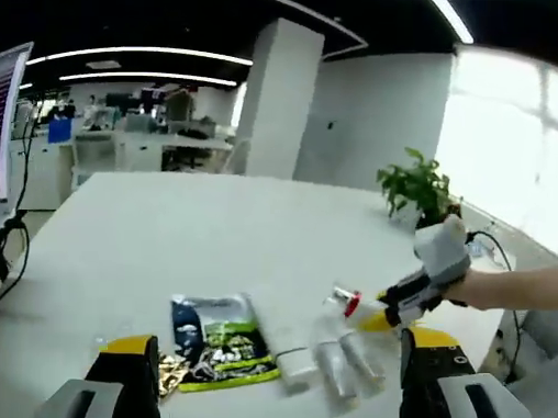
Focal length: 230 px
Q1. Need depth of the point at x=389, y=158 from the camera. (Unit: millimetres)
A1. 2621 mm

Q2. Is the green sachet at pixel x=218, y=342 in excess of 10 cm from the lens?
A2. yes

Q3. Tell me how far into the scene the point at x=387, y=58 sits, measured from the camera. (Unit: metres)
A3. 2.498 m

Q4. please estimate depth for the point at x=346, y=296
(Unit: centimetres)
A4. 32.5 cm

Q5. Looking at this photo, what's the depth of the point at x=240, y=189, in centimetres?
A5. 95.0 cm

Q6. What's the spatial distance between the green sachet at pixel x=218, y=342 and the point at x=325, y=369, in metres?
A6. 0.138 m

